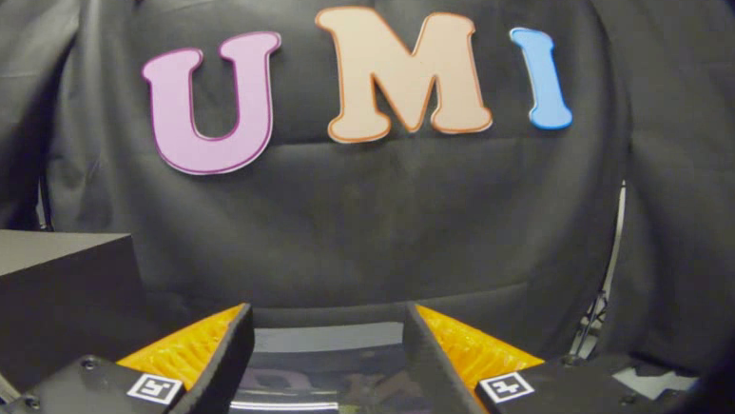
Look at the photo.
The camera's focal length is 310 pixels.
How far does the camera sit from the surface at (196, 58)?

46.8 centimeters

quick q: the surface at (504, 95) under 90 centimeters from the cam? True or false?

True

Let me know the depth of the surface at (75, 217).

47.4 centimeters

How far into the scene is the surface at (220, 208), counting from the camera?

53.5 centimeters

Let me know the depth of the surface at (125, 58).

44.9 centimeters

camera to the surface at (510, 324) distance pls

65.3 centimeters

The surface at (318, 133) — depth?

51.7 centimeters

